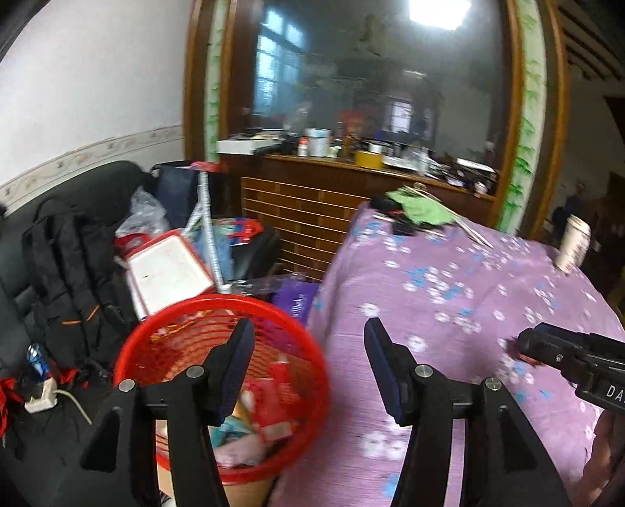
Q: What's the additional depth of the table seen at (451, 313) compared with the red basket seen at (315, 377)?
(A) 2.2 in
(B) 4.8 in
A: B
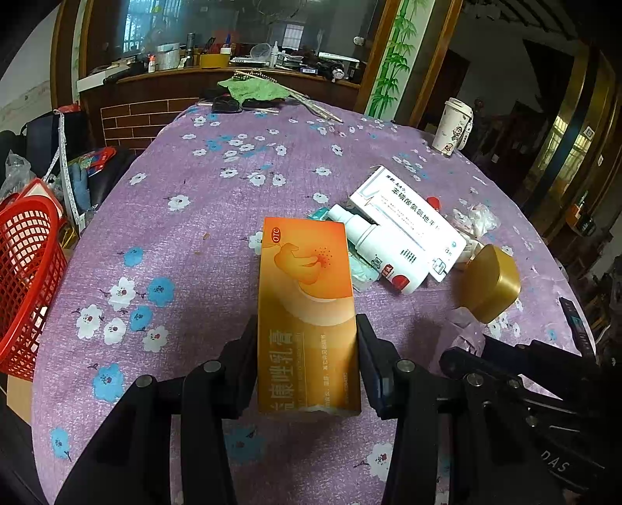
Q: What's the additional depth of the floral tablecloth seen at (187, 241) compared with the spot at (476, 327)?
(A) 1.3 in
(B) 5.2 in
(C) 2.6 in
(D) 0.6 in
A: C
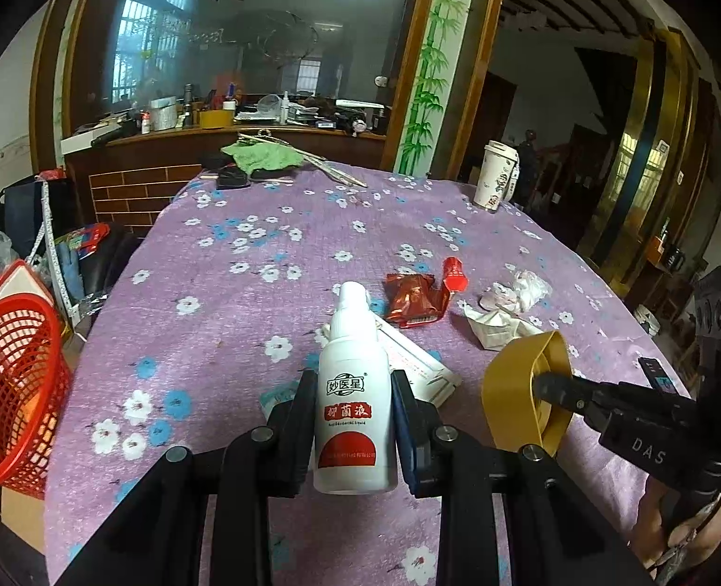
Q: What's the additional depth of the paper cup seen at (495, 177) compared with the purple flowered tablecloth seen at (206, 320)?
(A) 24.6 in
(B) 10.3 in
(C) 15.9 in
A: C
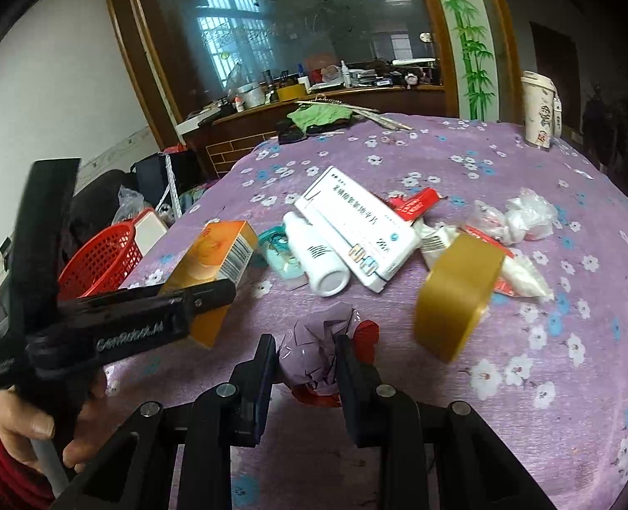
Q: What's the additional depth of the spot at (196, 142) compared with the spot at (157, 254)?
(A) 48.8 in
(B) 32.7 in
A: B
